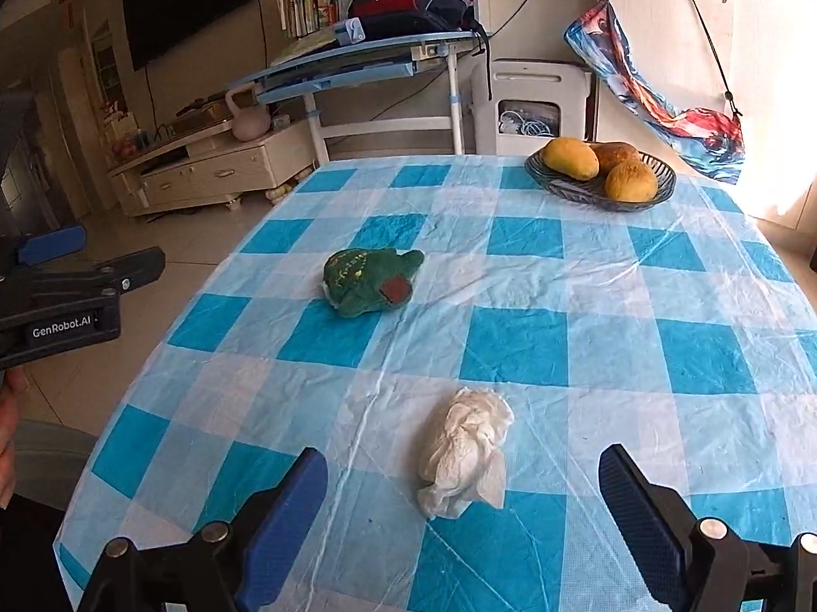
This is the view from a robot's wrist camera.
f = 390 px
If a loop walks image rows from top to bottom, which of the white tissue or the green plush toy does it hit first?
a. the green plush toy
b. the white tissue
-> a.
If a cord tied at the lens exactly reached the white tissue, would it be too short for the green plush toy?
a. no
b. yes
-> b.
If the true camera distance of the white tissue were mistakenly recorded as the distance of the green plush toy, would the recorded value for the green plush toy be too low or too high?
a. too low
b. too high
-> a.
